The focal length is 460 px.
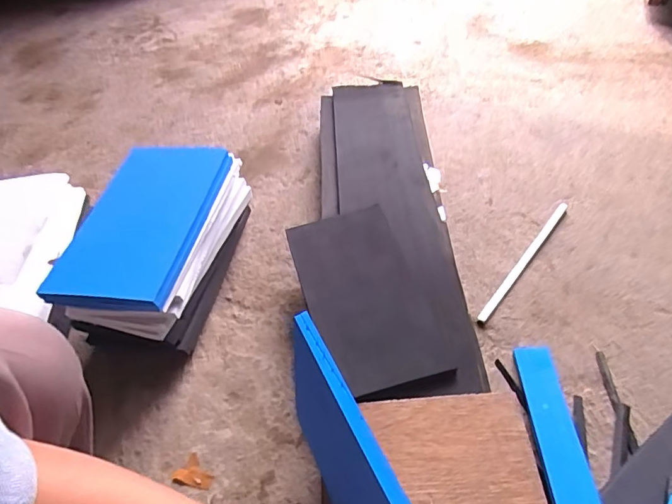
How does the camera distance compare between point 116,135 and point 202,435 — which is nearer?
point 202,435

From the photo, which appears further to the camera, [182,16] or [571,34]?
[182,16]

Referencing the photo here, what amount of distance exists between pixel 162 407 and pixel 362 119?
623 mm

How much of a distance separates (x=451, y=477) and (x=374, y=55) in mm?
1023

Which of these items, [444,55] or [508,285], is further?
[444,55]

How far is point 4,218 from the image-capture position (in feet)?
2.254

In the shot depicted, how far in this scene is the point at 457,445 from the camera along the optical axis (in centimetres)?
49.4

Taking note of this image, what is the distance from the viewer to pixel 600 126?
950 millimetres

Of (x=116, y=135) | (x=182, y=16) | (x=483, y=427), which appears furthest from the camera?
(x=182, y=16)

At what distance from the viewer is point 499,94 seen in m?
1.054

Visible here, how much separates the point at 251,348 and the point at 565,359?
0.429m

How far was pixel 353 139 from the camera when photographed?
2.826ft

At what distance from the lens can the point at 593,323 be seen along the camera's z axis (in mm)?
651

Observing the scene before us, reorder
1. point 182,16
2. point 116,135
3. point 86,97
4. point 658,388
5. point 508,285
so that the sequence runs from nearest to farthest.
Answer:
point 658,388 < point 508,285 < point 116,135 < point 86,97 < point 182,16

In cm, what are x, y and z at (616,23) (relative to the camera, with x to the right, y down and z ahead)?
(76.8, -62.7, 126.7)

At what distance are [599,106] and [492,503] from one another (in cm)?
89.4

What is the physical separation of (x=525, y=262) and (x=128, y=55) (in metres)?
1.182

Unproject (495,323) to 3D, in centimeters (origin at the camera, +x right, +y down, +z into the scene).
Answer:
(22.7, 10.2, 66.0)

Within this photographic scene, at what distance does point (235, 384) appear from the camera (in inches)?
24.69

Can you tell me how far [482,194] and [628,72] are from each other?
0.601m

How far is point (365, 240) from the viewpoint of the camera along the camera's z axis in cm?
68.1

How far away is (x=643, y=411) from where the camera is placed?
56.6 cm

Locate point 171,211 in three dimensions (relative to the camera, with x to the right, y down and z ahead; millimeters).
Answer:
(-223, -54, 627)
